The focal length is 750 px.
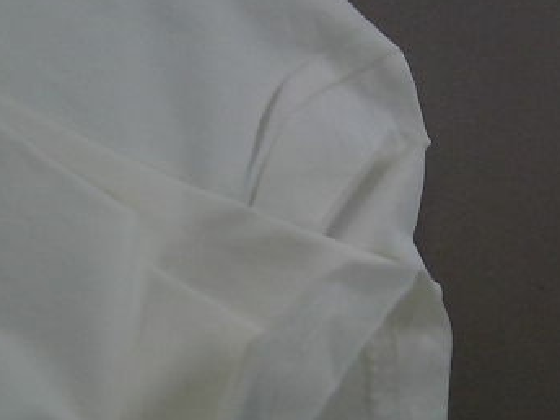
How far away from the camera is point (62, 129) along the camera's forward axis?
0.202m

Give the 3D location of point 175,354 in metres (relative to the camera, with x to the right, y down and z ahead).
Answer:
(-0.027, 0.038, 0.197)

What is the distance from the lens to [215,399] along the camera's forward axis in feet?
0.644

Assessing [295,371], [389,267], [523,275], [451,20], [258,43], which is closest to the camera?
[295,371]

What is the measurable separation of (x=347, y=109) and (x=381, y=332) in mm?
86

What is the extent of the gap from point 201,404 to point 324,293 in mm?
44

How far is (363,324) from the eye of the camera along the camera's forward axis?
0.655 ft

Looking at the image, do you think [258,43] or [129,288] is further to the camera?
[258,43]

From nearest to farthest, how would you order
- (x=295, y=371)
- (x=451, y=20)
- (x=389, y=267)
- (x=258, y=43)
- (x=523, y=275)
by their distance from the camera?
(x=295, y=371)
(x=389, y=267)
(x=258, y=43)
(x=523, y=275)
(x=451, y=20)

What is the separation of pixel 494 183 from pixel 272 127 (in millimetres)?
99

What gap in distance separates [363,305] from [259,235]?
3.7 centimetres

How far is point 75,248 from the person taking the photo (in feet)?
0.635

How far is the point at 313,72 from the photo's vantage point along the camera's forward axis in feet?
0.832

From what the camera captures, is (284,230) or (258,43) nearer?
(284,230)

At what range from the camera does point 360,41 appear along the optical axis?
0.266 m

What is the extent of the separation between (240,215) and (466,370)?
0.097m

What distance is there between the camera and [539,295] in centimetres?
28.1

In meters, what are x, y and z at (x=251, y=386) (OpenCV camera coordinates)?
(-0.007, 0.043, 0.182)

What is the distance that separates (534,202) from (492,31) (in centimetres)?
7.4

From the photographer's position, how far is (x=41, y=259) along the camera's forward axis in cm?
18.8

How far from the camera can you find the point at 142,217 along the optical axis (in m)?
0.206

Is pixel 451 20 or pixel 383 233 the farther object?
pixel 451 20

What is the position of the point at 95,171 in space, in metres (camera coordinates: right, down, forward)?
(-0.049, -0.010, 0.203)
